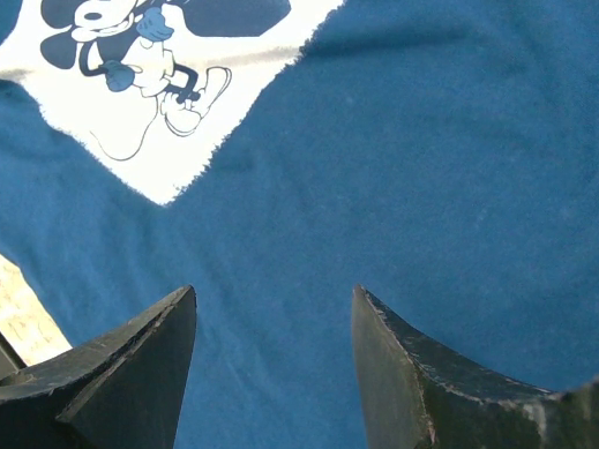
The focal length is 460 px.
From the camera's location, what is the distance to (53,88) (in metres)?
0.284

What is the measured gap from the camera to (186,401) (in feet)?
0.887

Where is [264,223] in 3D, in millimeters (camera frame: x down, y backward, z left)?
(0, -251, 19)

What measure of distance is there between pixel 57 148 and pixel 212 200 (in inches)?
4.53

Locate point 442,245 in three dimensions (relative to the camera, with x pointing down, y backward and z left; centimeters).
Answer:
(1.0, -21.9, -6.8)

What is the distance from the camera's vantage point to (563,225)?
0.200m

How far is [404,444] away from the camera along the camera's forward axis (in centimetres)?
8.1

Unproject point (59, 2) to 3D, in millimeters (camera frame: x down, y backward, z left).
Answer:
(-139, -283, 150)

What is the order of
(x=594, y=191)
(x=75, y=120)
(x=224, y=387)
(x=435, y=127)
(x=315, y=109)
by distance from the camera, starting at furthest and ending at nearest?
(x=75, y=120) > (x=224, y=387) > (x=315, y=109) > (x=435, y=127) > (x=594, y=191)

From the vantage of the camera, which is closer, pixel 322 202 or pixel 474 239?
pixel 474 239

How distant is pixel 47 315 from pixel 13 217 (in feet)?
0.237

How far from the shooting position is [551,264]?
0.663ft

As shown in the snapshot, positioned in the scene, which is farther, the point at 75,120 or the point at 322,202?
the point at 75,120

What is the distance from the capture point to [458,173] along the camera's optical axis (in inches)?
8.50

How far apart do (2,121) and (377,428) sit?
12.38 inches

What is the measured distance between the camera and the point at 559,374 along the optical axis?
0.203 metres

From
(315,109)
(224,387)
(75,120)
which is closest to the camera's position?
(315,109)

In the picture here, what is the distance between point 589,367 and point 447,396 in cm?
17.7

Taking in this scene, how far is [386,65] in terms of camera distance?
0.225 meters

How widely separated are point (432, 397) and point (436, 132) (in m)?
0.173

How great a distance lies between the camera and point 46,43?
28.4 cm

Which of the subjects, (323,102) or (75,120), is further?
(75,120)

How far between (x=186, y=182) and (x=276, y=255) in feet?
0.229
